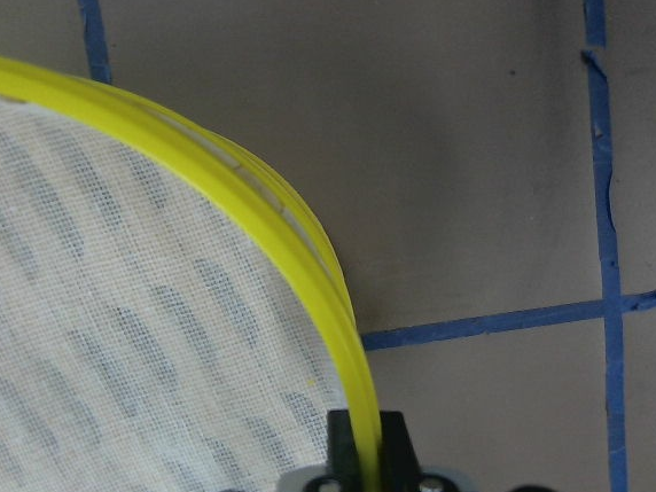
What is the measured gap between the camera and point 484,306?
28.0 centimetres

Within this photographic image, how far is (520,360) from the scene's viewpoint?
28.6 cm

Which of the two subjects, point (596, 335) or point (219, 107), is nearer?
point (219, 107)

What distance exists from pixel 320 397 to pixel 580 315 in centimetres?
18.3

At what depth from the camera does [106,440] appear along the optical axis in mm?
171

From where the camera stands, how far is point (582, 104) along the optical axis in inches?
10.54

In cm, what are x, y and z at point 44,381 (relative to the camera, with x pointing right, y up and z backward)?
(-8.9, -4.3, -16.7)

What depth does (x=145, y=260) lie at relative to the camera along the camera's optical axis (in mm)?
159

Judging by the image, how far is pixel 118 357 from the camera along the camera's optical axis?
0.165 meters

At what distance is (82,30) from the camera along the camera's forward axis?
25.2 cm

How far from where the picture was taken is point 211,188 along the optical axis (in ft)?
0.377

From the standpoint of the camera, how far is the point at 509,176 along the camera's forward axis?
0.271m

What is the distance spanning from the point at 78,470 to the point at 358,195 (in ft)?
0.553

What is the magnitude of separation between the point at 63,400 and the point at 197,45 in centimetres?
17.1

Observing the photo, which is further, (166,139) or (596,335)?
(596,335)

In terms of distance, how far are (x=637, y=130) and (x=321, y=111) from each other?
0.160 m

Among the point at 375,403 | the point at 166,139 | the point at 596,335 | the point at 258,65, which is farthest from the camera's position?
the point at 596,335

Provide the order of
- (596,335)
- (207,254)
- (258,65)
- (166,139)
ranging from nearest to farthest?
1. (166,139)
2. (207,254)
3. (258,65)
4. (596,335)

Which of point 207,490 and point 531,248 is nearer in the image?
point 207,490

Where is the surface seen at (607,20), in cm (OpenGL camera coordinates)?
(13.7, 11.1, -26.2)

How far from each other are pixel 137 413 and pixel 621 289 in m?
0.246

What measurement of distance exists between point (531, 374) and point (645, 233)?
9.5 centimetres

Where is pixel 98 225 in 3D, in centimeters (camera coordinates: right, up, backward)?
(-6.7, 0.6, -15.6)
